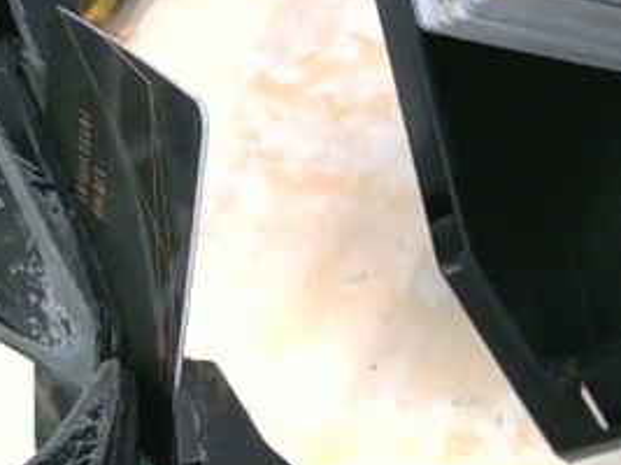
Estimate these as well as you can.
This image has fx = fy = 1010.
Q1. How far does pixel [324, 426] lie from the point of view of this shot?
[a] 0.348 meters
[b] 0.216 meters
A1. a

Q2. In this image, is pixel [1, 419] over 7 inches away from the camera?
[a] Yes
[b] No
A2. a

